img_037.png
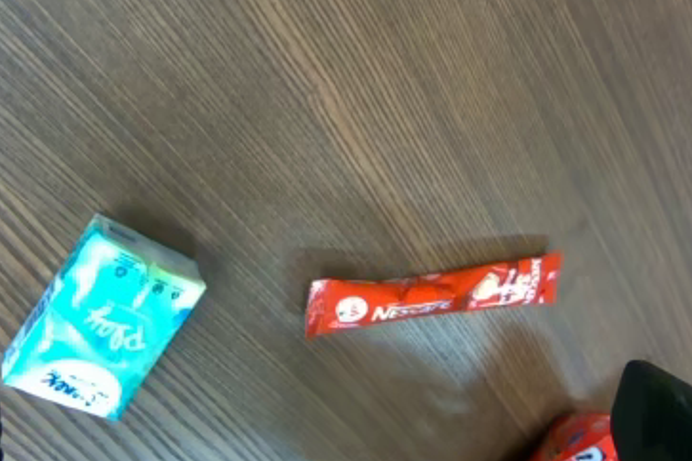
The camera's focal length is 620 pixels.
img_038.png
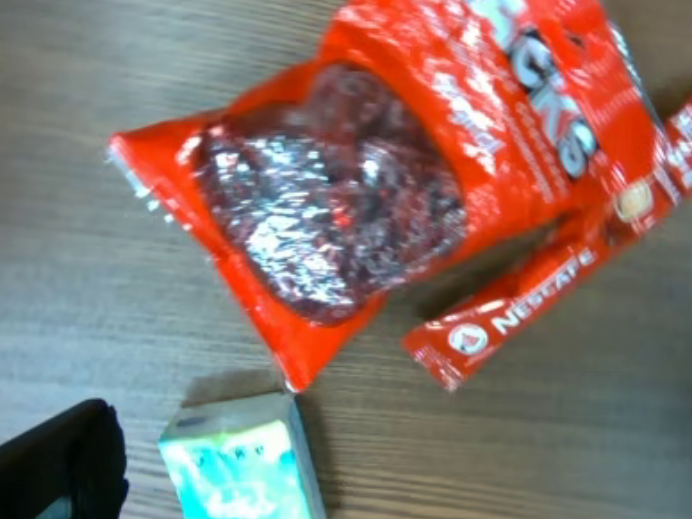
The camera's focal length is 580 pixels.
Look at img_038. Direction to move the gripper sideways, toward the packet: right.
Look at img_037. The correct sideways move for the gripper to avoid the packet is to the right.
